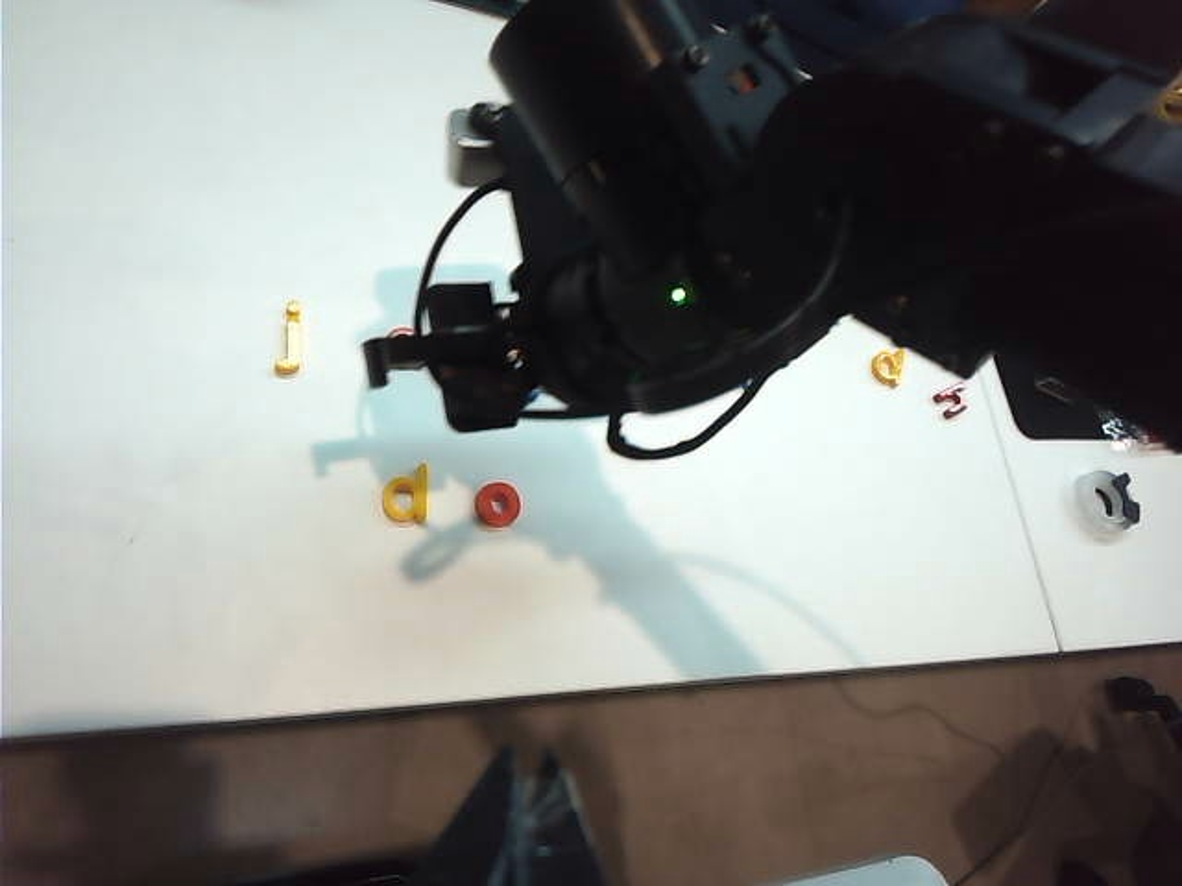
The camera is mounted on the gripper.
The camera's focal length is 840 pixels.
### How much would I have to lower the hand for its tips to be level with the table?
About 33.4 cm

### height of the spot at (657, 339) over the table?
About 23.8 cm

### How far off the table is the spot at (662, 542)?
About 0.0 cm

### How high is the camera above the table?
About 43.2 cm

